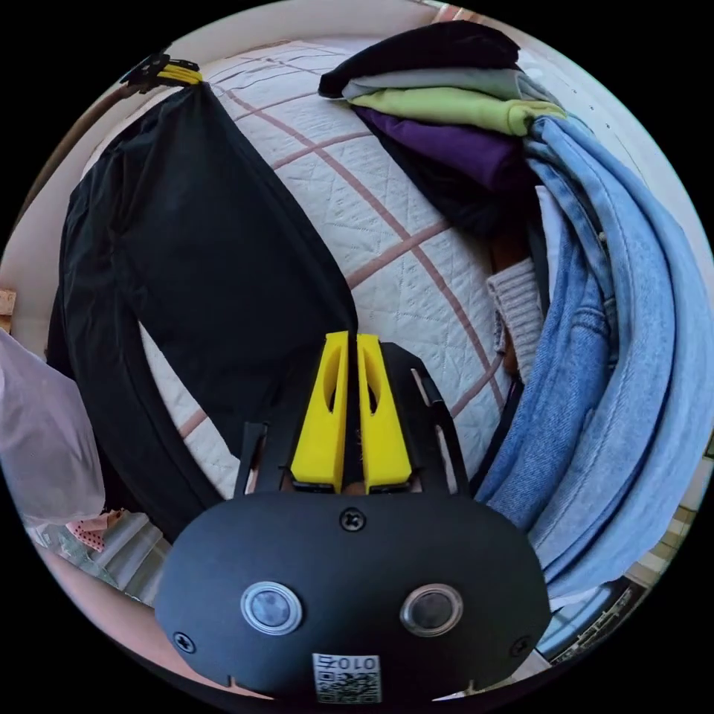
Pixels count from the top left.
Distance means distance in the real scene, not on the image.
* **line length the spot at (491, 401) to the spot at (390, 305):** 6 in
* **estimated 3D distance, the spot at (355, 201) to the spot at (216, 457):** 11 in
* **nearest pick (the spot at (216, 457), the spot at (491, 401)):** the spot at (216, 457)
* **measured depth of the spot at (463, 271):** 8 in
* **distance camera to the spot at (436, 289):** 7 in
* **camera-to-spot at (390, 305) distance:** 7 in
